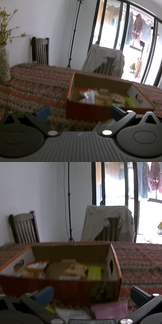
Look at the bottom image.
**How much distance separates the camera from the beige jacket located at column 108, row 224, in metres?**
Somewhere near 1.178 metres.

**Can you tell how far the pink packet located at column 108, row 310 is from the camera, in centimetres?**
I'd estimate 19.6 centimetres.

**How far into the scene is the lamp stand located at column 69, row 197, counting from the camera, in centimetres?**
That's 169.9 centimetres.

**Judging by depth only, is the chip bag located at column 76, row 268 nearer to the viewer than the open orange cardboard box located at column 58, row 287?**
no

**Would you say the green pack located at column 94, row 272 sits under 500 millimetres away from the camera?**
yes

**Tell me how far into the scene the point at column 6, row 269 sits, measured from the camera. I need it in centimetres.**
The camera is 30.6 centimetres from the point at column 6, row 269.

